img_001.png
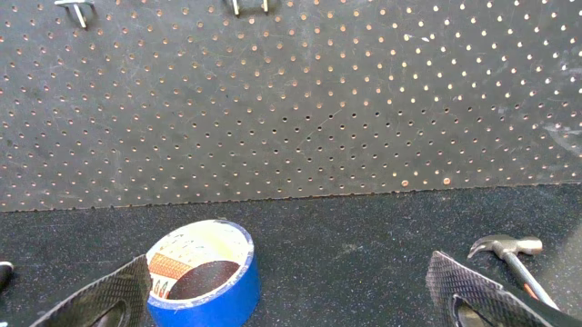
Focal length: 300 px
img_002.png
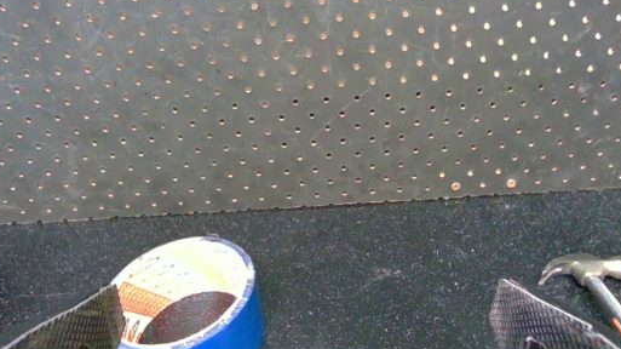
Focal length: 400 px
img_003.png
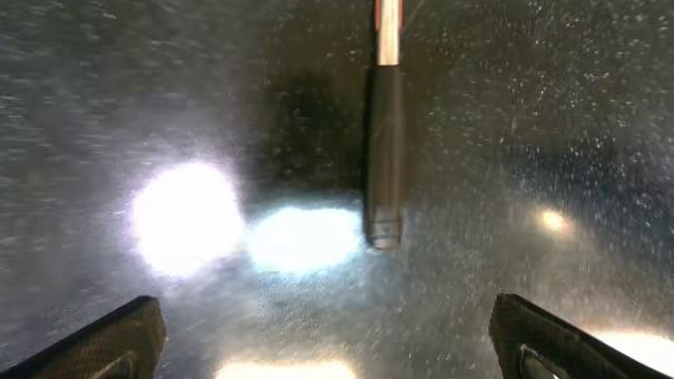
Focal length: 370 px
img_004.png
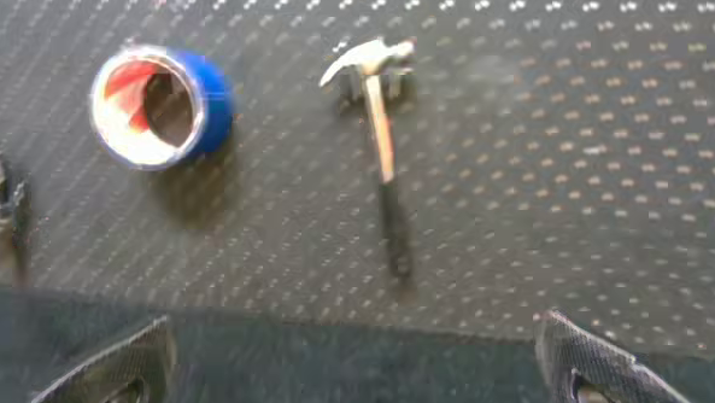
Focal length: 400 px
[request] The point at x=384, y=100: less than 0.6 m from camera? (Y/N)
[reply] Y
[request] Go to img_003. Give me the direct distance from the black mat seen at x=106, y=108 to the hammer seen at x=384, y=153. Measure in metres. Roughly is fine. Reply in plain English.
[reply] Straight line: 0.12 m.
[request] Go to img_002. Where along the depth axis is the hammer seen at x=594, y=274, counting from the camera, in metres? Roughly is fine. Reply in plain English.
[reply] Approximately 0.27 m.
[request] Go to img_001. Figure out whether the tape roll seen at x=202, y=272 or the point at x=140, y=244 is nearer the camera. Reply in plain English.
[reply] Should be the tape roll seen at x=202, y=272.
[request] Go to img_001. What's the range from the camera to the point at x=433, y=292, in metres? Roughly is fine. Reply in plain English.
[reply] The depth is 0.10 m.
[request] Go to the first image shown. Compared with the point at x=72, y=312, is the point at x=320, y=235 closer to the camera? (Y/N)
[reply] N
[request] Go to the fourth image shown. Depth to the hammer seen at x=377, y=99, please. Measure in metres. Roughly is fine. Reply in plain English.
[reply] The camera is 0.31 m from the hammer seen at x=377, y=99.
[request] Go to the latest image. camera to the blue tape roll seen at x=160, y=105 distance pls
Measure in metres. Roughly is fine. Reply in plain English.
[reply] About 0.35 m from the camera.
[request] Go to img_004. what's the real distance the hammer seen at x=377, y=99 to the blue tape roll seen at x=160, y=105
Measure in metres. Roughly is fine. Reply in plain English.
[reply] Just about 0.19 m.
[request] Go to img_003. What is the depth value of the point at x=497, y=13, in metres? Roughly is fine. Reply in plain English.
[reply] About 0.16 m from the camera.
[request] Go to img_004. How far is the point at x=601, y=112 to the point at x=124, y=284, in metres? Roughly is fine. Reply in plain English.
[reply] Roughly 0.47 m in a straight line.
